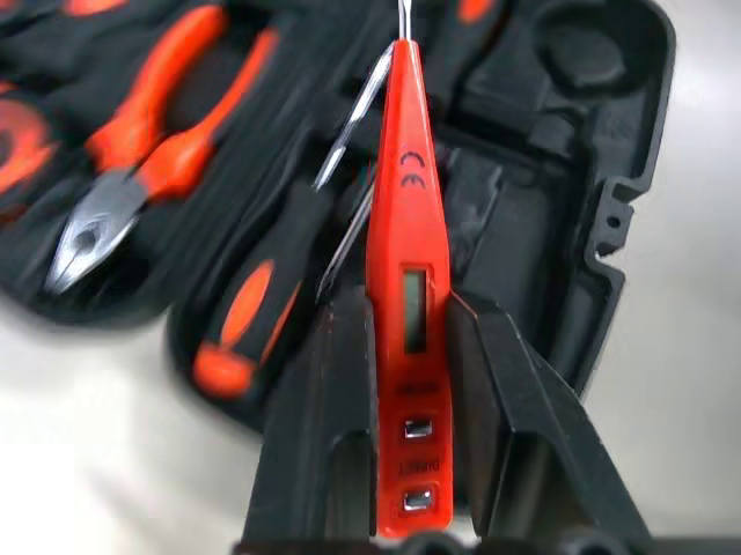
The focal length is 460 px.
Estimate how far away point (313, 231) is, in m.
0.16
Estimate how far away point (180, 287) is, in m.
0.15
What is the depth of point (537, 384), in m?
0.07
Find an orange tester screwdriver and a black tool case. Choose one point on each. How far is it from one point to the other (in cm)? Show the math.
Orange tester screwdriver: at (408, 265), depth ≈ 9.0 cm
Black tool case: at (549, 121), depth ≈ 18.7 cm
Gap in the image plane ≈ 9.0 cm
Depth gap = 18.7 - 9.0 = 9.7 cm
Straight-line distance = √(gap in the image plane² + depth gap²) = √(9.0² + 9.7²) = 13.2 cm
